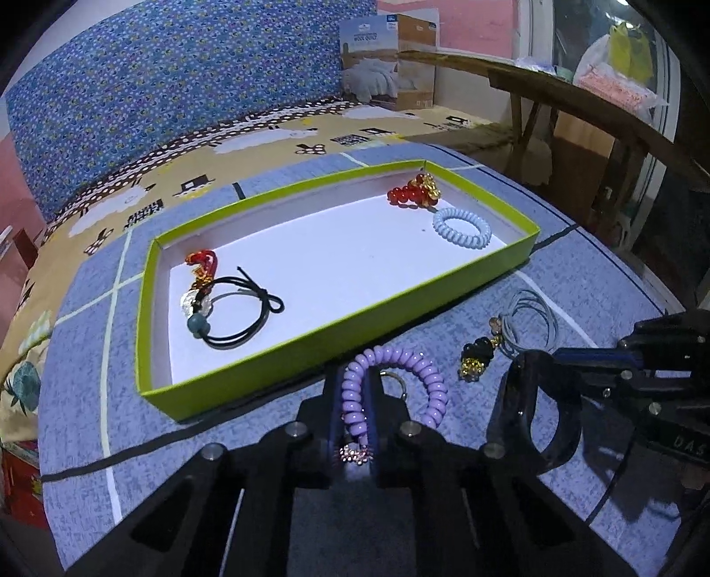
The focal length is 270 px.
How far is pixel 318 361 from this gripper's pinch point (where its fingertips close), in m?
0.018

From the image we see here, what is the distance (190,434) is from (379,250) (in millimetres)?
174

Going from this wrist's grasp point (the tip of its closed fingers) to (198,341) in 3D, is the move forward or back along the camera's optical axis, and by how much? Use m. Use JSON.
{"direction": "forward", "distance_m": 0.019}

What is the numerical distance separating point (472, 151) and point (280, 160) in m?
0.498

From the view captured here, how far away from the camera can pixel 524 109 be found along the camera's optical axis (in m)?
0.591

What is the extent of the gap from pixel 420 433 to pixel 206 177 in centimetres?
68.8

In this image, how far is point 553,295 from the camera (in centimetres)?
16.8

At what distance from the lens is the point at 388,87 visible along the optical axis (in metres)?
0.949

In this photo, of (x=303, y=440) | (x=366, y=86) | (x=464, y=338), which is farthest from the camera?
(x=366, y=86)

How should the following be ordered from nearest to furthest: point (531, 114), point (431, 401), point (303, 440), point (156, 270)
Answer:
point (303, 440) < point (431, 401) < point (156, 270) < point (531, 114)

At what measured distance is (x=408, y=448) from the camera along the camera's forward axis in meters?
0.071

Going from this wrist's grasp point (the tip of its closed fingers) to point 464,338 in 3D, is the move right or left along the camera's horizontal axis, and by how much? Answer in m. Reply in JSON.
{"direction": "right", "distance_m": 0.066}

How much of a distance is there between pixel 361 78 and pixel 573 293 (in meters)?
1.398

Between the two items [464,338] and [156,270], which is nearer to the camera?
[464,338]

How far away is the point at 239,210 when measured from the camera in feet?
0.682

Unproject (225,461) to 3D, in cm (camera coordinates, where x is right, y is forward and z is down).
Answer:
(-3.7, 6.4, 4.6)

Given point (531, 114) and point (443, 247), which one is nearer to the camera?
point (443, 247)

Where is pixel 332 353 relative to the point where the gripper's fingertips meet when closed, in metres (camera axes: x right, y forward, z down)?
(-0.009, 0.003, -0.011)

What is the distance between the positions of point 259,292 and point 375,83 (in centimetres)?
133.4

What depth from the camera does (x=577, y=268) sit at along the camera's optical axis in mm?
188

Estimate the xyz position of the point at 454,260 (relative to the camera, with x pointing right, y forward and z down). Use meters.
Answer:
(0.077, 0.192, -0.033)

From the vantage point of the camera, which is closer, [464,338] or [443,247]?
[464,338]

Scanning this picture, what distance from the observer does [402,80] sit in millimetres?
907

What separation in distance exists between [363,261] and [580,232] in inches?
10.77

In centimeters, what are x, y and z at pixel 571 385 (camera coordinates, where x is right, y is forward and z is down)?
(11.7, 10.5, 4.3)

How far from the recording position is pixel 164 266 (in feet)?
0.617

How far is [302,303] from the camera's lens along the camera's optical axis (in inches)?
6.61
